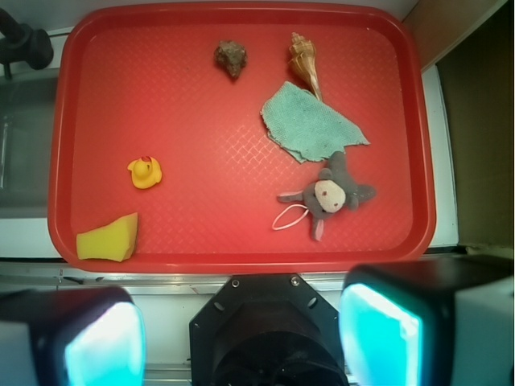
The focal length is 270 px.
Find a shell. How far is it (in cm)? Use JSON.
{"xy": [304, 57], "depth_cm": 27.7}
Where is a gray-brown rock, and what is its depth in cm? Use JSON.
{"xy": [231, 59], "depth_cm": 27.7}
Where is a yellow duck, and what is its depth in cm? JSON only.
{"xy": [144, 171], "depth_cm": 27.7}
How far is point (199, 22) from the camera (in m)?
0.30
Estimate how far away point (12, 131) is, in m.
0.29
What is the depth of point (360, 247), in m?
0.29
